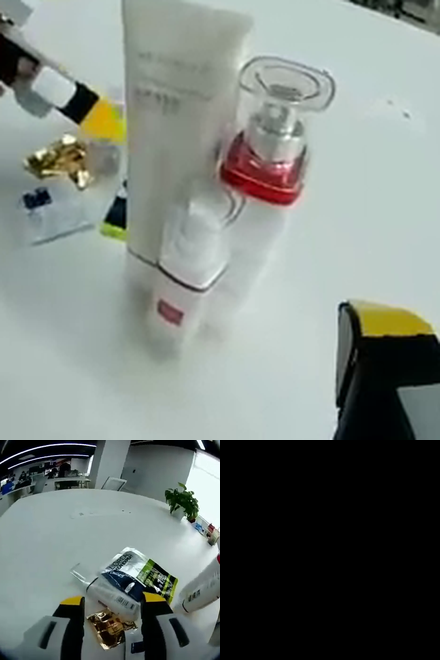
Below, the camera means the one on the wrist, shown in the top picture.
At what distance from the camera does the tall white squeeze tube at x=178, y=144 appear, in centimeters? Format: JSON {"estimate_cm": 18.0}
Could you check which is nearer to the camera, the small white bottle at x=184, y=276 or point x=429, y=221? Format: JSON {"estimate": "small white bottle at x=184, y=276"}
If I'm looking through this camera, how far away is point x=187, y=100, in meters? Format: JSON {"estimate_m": 0.166}
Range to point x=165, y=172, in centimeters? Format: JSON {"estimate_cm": 19.2}
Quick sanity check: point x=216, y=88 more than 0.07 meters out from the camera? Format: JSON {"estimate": true}
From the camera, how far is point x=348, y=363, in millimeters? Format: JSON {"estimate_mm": 99}
